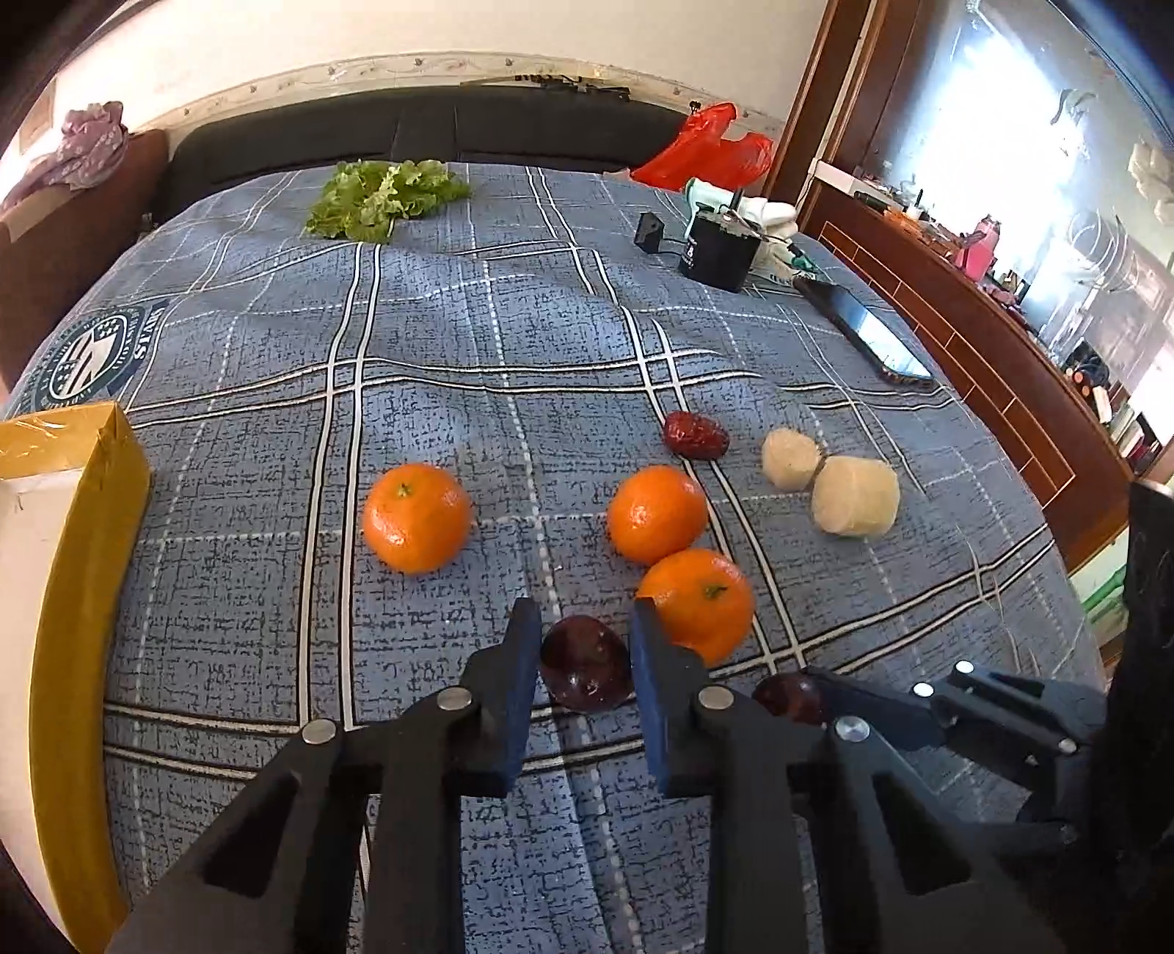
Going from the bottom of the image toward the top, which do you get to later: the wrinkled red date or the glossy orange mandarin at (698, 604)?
The wrinkled red date.
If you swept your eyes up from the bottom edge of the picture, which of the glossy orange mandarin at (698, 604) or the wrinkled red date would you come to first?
The glossy orange mandarin.
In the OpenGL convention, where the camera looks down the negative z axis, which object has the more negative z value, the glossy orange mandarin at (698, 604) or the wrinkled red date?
The wrinkled red date.
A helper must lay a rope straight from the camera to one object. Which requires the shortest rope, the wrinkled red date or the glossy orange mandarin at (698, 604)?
The glossy orange mandarin.
